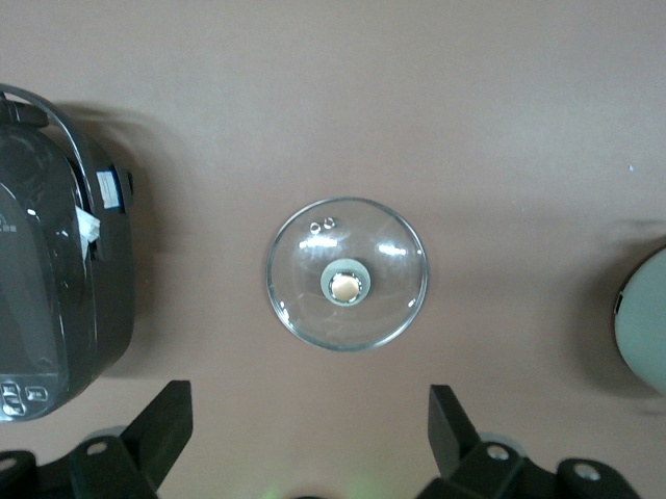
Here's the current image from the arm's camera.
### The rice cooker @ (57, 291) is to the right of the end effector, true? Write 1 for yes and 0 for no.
0

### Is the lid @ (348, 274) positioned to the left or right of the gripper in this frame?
Right.

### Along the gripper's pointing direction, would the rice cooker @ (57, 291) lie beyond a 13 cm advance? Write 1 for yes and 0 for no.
1

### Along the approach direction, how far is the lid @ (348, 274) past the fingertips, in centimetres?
39.4 cm.

